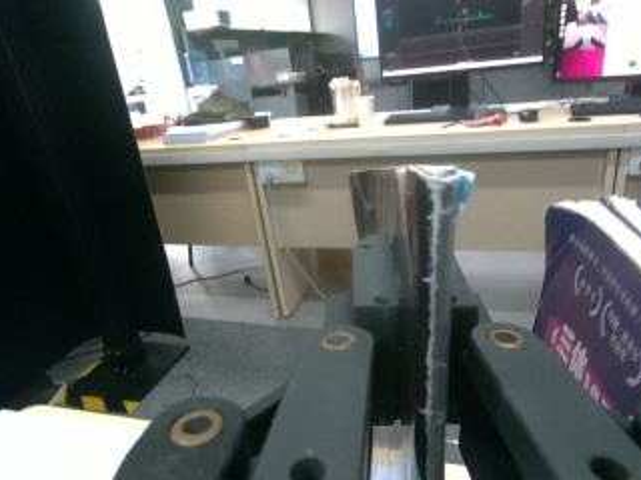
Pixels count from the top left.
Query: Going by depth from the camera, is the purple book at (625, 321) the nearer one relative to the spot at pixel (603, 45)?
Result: Yes
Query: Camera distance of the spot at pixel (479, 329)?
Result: 71 mm
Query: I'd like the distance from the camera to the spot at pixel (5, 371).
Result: 1414 mm
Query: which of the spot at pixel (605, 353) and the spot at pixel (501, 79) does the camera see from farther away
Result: The spot at pixel (501, 79)
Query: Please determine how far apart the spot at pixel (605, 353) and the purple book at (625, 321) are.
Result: 18 mm
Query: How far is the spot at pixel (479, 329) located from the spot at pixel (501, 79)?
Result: 1925 mm
